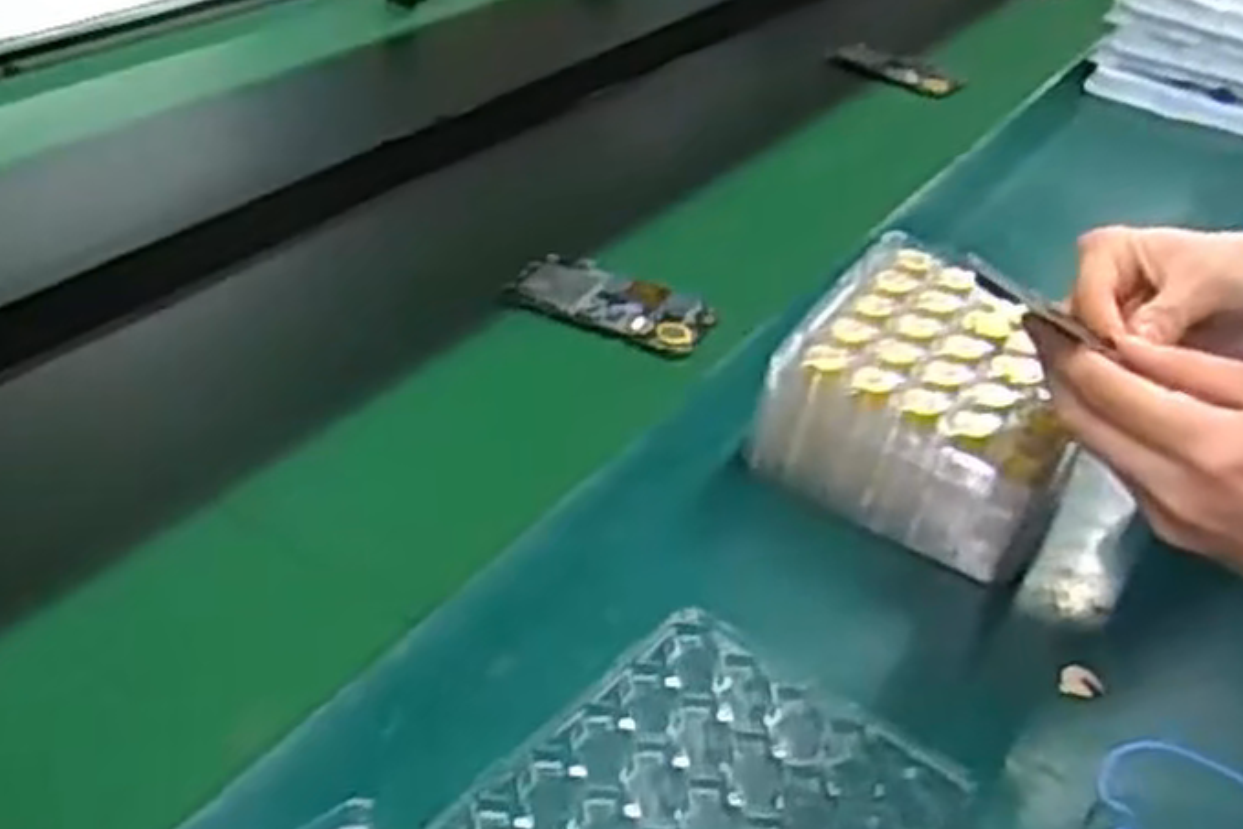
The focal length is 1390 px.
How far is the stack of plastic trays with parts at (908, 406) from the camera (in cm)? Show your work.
Edges: (776, 349), (1063, 492)
Actual span ~ 16.8 cm
Span in pixels = sqrt((1063 - 776)**2 + (492 - 349)**2) = 321 px
Distance from the camera = focal length * actual span / span in pixels = 1390 * 16.8 / 321 = 72.7 cm
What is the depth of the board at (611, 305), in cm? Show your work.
Edges: (519, 272), (706, 335)
Actual span ~ 12.2 cm
Span in pixels = sqrt((706 - 519)**2 + (335 - 272)**2) = 197 px
Distance from the camera = focal length * actual span / span in pixels = 1390 * 12.2 / 197 = 86.1 cm
